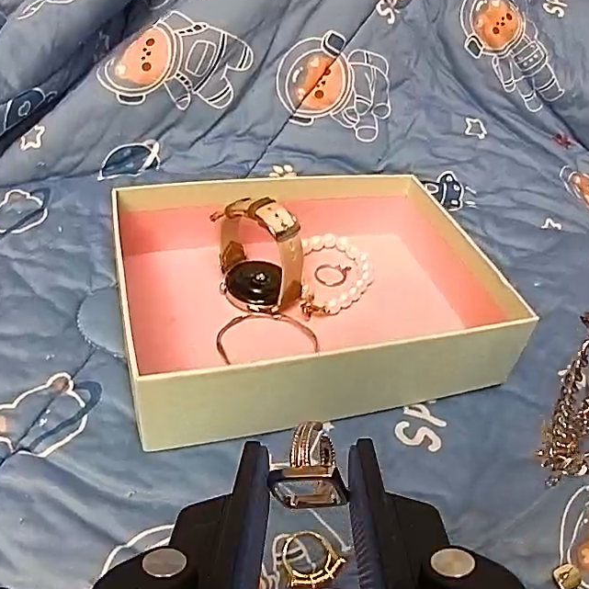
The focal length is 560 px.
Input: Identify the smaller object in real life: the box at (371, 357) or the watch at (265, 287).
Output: the watch
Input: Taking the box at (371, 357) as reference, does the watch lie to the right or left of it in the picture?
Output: left
